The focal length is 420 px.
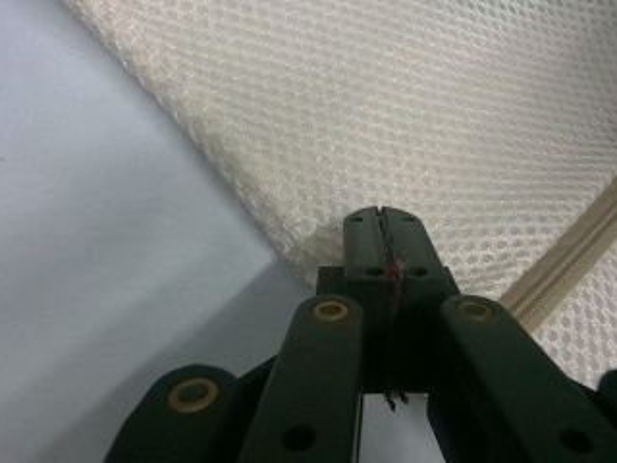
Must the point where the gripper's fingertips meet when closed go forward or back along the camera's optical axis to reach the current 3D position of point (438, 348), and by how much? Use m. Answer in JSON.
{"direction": "back", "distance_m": 0.044}

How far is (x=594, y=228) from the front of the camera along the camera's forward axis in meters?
0.117

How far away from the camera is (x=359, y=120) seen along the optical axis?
0.117 metres

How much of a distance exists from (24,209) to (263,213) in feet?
0.180

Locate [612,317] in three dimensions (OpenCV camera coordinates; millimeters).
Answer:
(85, 24, 110)

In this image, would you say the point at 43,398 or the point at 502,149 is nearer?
the point at 43,398

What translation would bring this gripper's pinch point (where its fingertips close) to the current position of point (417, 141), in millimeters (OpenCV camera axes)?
(13, -32, 6)

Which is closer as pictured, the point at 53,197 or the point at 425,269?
the point at 425,269

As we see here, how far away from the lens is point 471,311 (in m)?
0.066

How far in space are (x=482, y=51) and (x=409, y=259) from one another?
0.302 feet

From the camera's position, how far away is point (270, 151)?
4.33 inches

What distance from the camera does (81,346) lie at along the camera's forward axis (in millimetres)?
94

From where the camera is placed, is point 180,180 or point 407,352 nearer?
point 407,352

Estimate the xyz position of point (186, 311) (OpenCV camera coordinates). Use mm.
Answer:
(-28, 19, 99)

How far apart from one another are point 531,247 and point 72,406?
0.383 ft

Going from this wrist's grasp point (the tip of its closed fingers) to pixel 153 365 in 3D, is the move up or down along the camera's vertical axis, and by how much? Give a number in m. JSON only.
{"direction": "down", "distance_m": 0.023}

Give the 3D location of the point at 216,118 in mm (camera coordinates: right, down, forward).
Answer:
(-23, -29, 110)

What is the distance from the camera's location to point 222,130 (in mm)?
109

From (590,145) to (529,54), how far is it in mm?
37

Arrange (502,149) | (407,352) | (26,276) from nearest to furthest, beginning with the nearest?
(407,352), (26,276), (502,149)

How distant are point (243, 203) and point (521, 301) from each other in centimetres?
7.4

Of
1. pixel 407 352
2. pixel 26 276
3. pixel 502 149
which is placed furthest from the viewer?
pixel 502 149

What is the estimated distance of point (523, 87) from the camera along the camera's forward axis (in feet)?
0.429

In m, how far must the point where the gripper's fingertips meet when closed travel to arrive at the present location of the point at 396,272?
0.038

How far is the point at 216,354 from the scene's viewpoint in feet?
0.321

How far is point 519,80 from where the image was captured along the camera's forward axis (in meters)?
0.132

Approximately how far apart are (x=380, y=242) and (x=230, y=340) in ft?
0.141
